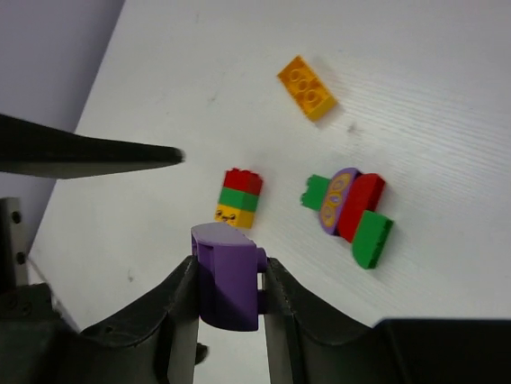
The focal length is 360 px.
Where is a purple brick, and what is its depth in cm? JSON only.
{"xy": [341, 182], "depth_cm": 31.4}
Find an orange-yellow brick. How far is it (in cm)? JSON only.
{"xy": [298, 77], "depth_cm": 36.6}
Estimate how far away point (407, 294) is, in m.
0.301
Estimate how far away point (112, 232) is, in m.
0.547
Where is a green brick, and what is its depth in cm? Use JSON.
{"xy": [241, 200], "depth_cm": 37.4}
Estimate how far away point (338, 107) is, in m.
0.355
